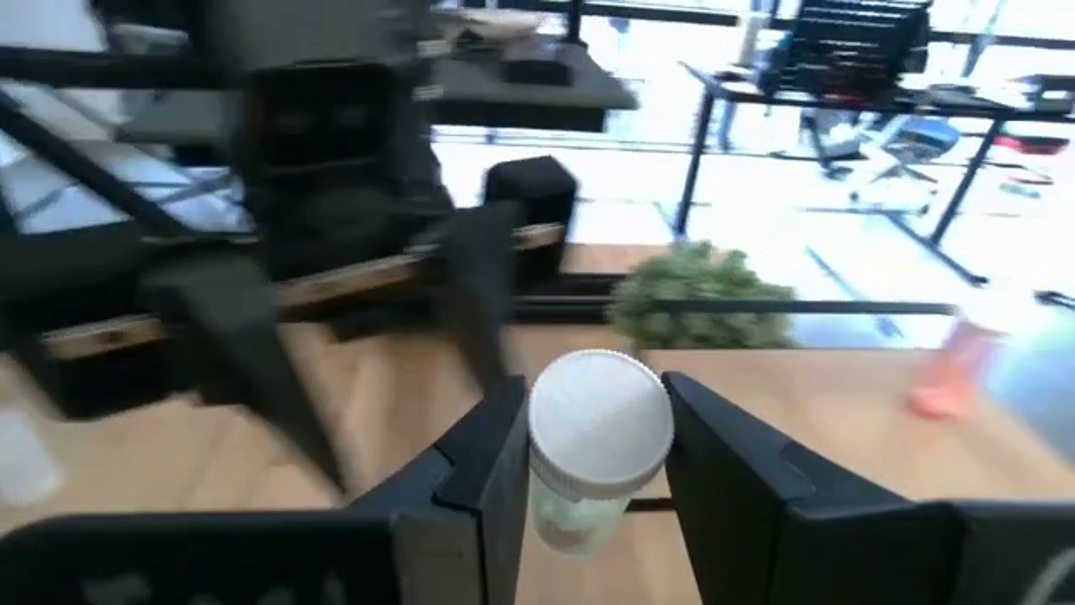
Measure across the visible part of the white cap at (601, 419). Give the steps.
Physical size ≈ 2.6 cm
Edges: (601, 350), (601, 498)
Size in the image = 498 - 350 = 148 px
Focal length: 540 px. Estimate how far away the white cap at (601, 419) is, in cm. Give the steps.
Distance = focal length * physical size / size in the image = 540 * 2.6 / 148 = 9.5 cm
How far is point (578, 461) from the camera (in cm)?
8.9
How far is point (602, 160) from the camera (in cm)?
329.8
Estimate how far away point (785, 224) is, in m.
2.82
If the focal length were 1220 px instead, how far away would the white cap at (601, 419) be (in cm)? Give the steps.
Distance = focal length * physical size / size in the image = 1220 * 2.6 / 148 = 21.4 cm
